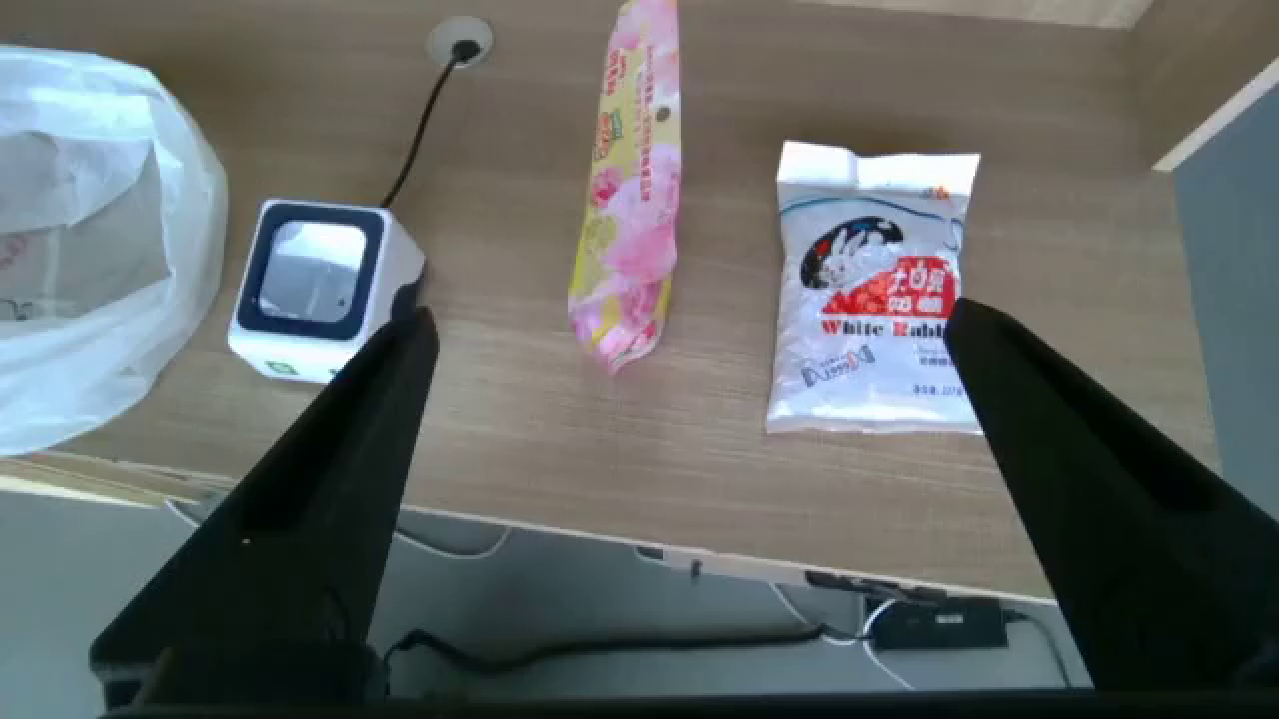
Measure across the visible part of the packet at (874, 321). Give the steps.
Real span ~ 19.5 cm
Opposite edges: (874, 158), (874, 432)
Span in the image = 432 - 158 = 274 px
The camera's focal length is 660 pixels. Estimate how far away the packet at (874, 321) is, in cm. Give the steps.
Distance = focal length * real span / span in the image = 660 * 19.5 / 274 = 47.0 cm
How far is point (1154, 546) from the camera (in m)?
0.073
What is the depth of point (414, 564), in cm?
109.6
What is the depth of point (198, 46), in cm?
58.0
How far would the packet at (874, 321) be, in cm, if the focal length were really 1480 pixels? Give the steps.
Distance = focal length * real span / span in the image = 1480 * 19.5 / 274 = 105.3 cm
